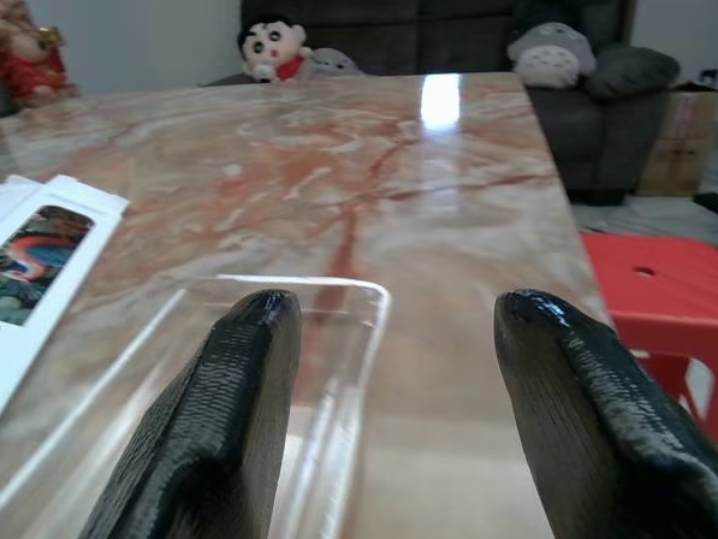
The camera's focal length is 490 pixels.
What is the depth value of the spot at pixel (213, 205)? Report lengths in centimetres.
Around 38.5 centimetres

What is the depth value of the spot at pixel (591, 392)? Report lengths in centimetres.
Around 6.4 centimetres

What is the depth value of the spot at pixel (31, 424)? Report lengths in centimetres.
Around 19.9 centimetres

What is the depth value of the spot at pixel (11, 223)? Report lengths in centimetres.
Around 30.6 centimetres

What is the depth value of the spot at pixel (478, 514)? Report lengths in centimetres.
Around 15.3 centimetres

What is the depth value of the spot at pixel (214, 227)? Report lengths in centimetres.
Around 34.9 centimetres

